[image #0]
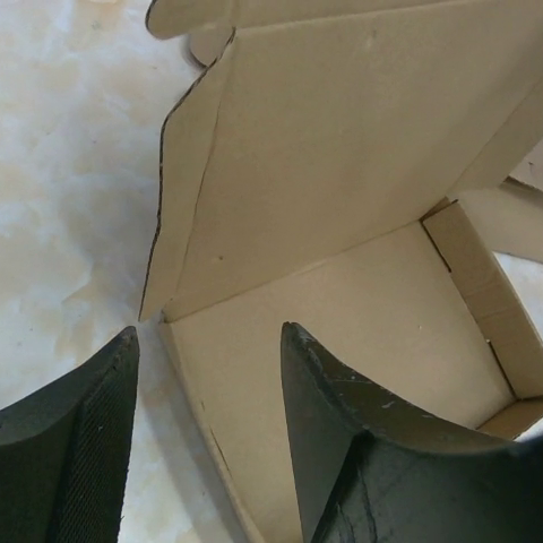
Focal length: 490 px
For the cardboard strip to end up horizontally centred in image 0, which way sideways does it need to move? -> left
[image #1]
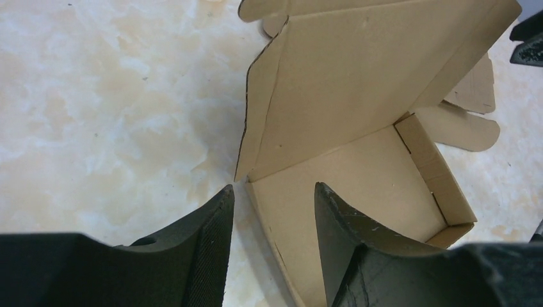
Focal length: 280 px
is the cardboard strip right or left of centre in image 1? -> right
